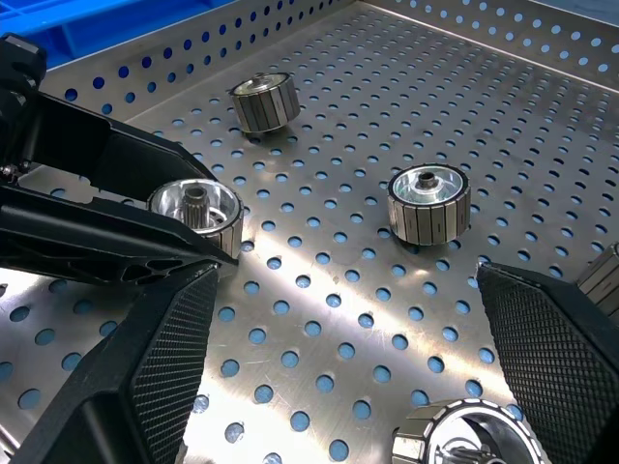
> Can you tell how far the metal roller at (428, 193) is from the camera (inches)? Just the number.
6.9
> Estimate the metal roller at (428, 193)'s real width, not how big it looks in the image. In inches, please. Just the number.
1.4
